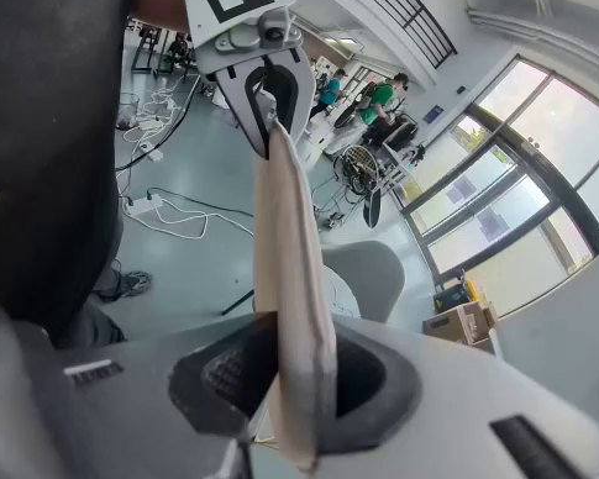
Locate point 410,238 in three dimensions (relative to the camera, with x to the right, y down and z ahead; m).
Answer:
(2.009, 0.021, 3.117)

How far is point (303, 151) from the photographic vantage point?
105.49 inches

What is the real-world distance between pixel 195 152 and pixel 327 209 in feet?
4.971

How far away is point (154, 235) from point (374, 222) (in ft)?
6.274

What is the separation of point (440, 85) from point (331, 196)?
3.846 meters

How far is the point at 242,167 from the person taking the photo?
1723 millimetres

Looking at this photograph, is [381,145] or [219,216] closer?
[219,216]

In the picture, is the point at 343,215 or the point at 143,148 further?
the point at 343,215

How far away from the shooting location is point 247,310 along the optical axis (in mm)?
1068

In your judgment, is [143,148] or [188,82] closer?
[143,148]

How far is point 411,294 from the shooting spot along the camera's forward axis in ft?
7.326

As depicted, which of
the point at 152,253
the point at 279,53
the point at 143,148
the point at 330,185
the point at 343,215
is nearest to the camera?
the point at 279,53

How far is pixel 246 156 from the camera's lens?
1847 millimetres

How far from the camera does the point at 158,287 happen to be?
0.863 metres

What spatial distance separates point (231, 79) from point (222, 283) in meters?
1.110

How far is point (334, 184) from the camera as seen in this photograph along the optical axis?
254.6 cm

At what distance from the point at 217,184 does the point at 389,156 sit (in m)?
3.043

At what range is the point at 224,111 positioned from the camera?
2089 millimetres

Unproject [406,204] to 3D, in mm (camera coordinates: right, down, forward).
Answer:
(2232, -690, 3526)

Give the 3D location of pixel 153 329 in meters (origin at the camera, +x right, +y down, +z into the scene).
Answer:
(-0.722, 0.470, 0.757)

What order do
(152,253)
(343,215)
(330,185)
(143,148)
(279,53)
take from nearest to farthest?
(279,53)
(152,253)
(143,148)
(343,215)
(330,185)

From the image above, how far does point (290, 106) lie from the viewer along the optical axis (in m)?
0.169

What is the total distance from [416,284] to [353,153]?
2025 mm
